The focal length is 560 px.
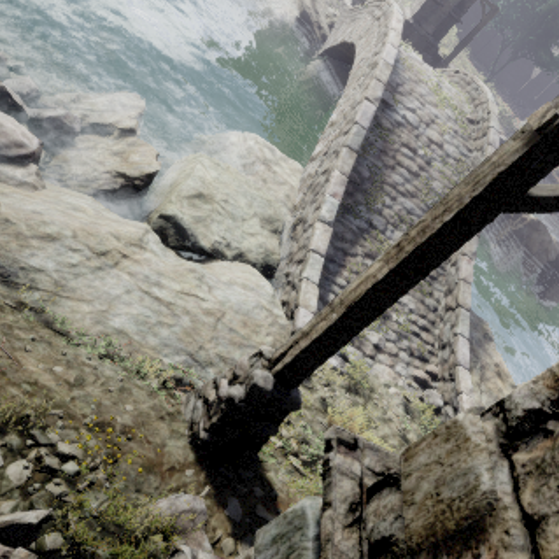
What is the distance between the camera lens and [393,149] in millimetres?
13030

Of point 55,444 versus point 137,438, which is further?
point 137,438

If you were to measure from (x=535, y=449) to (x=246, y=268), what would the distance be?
742 cm

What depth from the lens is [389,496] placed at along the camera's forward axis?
2.95 metres

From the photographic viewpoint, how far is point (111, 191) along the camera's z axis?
911cm

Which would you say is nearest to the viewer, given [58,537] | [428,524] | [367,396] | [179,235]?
[428,524]

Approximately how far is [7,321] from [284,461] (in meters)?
3.31

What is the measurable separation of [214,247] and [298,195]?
3.78 m

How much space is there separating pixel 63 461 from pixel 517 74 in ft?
162

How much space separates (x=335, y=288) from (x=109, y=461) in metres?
6.52

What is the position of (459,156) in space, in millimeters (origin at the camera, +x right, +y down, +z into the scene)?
(4762, -3253, 14004)

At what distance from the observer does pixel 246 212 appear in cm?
1064

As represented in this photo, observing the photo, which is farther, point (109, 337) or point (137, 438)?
point (109, 337)

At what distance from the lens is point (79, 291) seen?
7027 mm

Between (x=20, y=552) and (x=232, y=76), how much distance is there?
16584 mm

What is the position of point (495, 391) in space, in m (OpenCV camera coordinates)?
(4.93, 2.52, 12.48)

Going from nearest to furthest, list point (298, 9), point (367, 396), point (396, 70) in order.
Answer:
point (367, 396), point (396, 70), point (298, 9)

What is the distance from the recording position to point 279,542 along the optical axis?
11.4 ft

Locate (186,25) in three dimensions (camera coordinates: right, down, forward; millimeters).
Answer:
(-2920, -8218, 17892)

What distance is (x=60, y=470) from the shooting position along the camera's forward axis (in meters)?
4.73

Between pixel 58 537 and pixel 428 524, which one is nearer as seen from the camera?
pixel 428 524

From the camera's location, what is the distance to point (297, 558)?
3253 millimetres

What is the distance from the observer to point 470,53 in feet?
135
